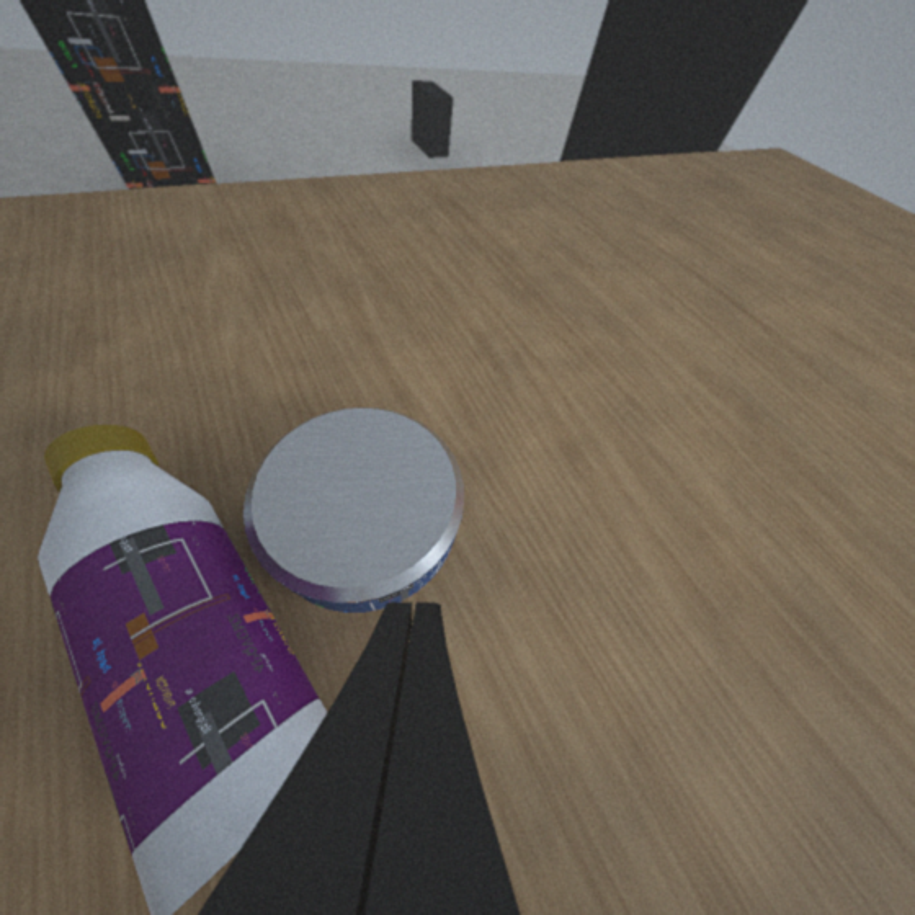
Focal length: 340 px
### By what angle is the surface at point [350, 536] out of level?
approximately 0 deg

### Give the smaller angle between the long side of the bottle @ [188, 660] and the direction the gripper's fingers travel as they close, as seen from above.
approximately 49 deg

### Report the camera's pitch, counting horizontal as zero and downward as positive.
approximately 58 deg

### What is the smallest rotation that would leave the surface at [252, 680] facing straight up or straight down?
approximately 42 deg

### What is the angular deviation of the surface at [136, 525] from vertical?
approximately 69 deg

